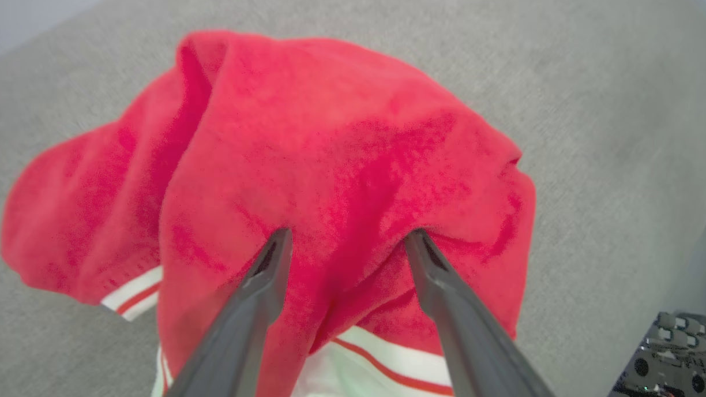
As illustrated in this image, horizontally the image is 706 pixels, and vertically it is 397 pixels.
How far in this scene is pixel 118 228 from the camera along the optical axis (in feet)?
0.35

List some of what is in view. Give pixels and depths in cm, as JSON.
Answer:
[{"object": "red garment", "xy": [330, 136], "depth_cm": 9.9}]

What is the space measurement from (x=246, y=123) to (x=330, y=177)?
0.113ft

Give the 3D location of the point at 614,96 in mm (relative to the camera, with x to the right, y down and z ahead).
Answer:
(223, -87, 233)

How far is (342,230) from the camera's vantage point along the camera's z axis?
0.353ft

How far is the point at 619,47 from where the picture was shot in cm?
25.0

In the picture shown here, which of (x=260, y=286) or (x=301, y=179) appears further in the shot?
(x=301, y=179)

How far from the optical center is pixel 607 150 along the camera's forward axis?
0.22 meters

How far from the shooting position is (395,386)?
0.12 meters

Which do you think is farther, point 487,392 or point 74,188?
point 74,188

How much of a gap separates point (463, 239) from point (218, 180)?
90 mm

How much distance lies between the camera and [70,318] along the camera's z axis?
0.14 meters

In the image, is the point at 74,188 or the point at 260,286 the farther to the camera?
the point at 74,188

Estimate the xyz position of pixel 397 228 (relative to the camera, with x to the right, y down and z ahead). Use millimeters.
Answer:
(15, 11, 101)

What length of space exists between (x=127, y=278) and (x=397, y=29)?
0.772ft

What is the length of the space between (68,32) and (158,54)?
0.278 ft

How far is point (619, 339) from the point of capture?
0.19m

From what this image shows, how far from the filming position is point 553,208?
196mm
